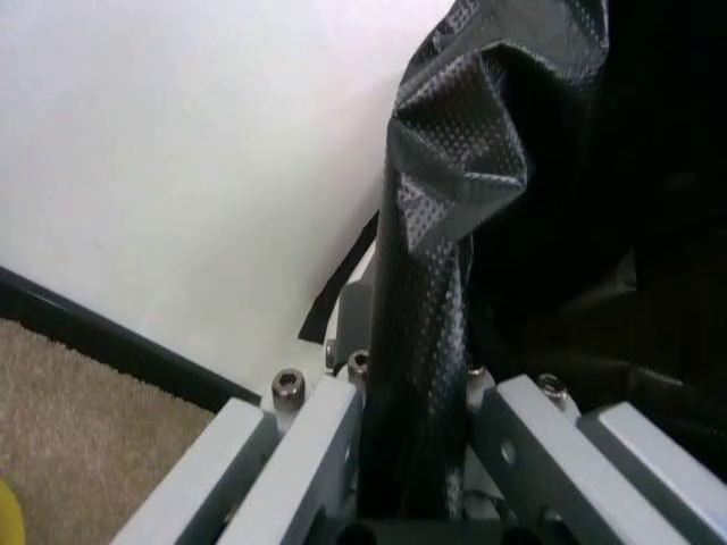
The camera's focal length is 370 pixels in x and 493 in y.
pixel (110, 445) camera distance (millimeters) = 404
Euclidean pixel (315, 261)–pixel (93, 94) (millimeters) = 226
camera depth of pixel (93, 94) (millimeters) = 296
